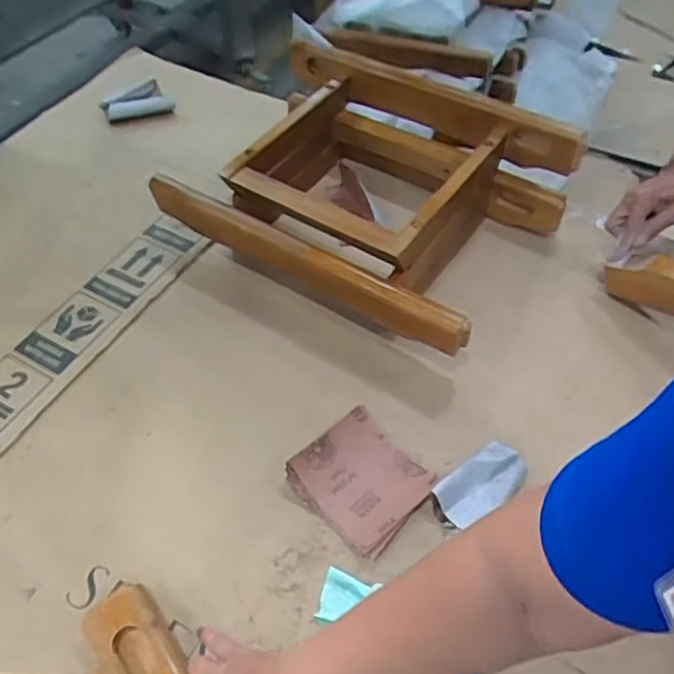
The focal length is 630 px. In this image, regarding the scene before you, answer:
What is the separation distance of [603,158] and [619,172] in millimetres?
113

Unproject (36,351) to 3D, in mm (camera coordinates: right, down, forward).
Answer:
(-409, 20, 861)

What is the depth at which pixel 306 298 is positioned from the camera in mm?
888

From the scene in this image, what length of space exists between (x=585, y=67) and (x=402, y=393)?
4.240 feet

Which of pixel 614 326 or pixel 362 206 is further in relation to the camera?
pixel 362 206

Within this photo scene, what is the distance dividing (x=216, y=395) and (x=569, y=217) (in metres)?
0.563

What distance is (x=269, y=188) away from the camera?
83.1cm

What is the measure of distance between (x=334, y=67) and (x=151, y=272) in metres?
0.434

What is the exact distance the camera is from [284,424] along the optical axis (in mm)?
772

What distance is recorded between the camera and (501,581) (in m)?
0.365

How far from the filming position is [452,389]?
77.9 cm

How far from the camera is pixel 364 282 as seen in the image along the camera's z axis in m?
0.756

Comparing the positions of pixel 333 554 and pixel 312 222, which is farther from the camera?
pixel 312 222

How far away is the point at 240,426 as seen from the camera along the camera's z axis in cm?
77.2

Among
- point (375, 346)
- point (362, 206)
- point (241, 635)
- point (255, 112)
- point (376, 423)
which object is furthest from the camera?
point (255, 112)

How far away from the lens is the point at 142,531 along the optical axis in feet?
2.262

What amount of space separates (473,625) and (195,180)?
2.720 feet

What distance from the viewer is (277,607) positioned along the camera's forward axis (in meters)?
0.640

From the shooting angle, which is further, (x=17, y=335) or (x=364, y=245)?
(x=17, y=335)

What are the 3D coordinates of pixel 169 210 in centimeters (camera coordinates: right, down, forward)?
(-24.4, -18.5, 92.6)

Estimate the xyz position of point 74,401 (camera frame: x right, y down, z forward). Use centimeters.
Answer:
(-33.2, 8.2, 80.1)

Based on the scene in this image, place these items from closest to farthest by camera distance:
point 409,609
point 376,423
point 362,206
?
point 409,609 → point 376,423 → point 362,206

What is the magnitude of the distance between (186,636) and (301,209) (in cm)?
50.3
